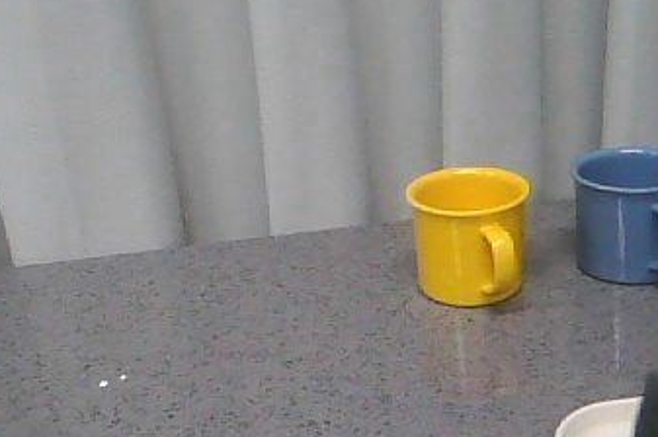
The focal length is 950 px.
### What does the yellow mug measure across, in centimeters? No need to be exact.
7cm

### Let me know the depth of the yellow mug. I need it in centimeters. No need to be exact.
58cm

